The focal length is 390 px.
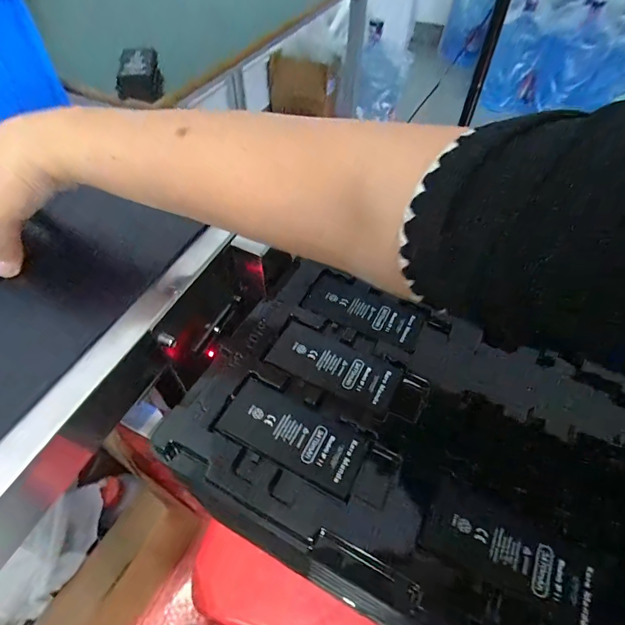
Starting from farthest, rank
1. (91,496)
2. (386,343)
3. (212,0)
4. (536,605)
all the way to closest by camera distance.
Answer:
(212,0) → (91,496) → (386,343) → (536,605)

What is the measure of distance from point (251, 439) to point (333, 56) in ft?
5.19

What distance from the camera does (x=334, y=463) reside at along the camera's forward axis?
25.5 cm

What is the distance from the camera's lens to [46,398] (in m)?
0.36

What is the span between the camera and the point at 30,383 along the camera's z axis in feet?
1.17

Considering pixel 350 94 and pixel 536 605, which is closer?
pixel 536 605

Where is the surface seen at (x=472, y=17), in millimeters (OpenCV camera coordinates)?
(752, -1387, 1821)

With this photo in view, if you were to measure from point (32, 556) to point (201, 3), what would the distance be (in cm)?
147.2

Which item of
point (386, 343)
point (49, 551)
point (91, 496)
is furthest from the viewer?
point (91, 496)

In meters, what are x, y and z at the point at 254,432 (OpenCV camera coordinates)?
(-0.040, 0.083, 0.266)

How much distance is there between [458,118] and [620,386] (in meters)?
1.33

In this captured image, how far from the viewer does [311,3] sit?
1.07m

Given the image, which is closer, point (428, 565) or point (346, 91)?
point (428, 565)

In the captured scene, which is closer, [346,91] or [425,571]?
[425,571]

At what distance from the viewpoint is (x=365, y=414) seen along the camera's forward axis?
0.28 m

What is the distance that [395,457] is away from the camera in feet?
0.85

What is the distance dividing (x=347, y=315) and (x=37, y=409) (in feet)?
0.97

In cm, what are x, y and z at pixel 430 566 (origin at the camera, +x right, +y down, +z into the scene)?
(6.9, 14.9, 22.7)

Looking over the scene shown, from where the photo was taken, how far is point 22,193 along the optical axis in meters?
0.25

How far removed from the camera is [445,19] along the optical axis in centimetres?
223.9

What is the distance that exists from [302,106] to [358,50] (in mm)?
696

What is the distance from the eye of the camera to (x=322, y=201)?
0.651ft

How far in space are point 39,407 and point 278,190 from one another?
31.9 centimetres
